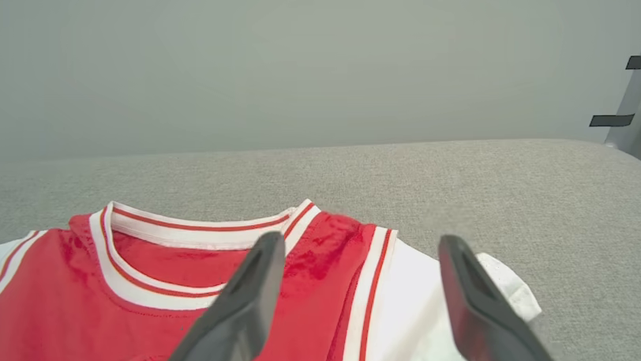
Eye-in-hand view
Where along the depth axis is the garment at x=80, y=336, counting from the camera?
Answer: Approximately 9 inches
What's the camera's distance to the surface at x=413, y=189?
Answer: Approximately 13 inches
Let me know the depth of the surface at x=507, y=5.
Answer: Approximately 20 inches
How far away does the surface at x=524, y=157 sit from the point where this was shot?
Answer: Approximately 15 inches
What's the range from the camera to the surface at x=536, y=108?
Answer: Approximately 23 inches
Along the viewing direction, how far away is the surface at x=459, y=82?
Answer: Approximately 23 inches
